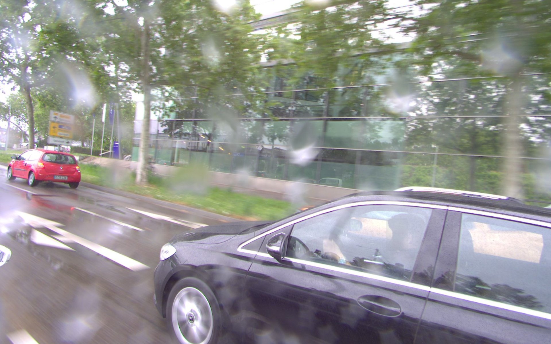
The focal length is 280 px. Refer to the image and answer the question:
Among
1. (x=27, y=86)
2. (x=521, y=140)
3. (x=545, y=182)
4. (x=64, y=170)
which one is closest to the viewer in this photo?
(x=521, y=140)

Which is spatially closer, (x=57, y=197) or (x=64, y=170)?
(x=57, y=197)

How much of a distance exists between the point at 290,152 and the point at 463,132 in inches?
414

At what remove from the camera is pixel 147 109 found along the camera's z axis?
14.4 metres

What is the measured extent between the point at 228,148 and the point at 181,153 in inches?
539

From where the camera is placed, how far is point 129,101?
67.4 feet

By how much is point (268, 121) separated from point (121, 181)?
14670mm

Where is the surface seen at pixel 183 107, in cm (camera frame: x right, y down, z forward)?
(-632, -474, 1921)

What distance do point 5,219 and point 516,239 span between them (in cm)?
2575

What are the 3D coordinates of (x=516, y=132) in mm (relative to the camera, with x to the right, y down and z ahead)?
(5760, -1102, 6802)

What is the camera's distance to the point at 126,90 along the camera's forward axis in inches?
708

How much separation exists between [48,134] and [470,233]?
25329 millimetres

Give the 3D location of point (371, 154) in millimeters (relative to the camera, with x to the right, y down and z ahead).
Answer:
(8872, -2232, 26578)

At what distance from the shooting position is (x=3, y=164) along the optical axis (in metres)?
20.2

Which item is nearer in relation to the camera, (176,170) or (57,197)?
(57,197)

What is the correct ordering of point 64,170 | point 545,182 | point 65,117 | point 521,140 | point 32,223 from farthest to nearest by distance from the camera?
point 65,117, point 32,223, point 545,182, point 64,170, point 521,140

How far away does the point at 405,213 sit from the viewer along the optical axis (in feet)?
5.54

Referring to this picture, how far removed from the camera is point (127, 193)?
39.9 ft

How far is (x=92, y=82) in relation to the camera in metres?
17.8

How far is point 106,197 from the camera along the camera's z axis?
425 inches

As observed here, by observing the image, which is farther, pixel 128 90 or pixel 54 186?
pixel 128 90

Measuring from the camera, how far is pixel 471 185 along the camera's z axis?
14795 millimetres

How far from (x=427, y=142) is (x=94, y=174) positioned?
62.8 feet
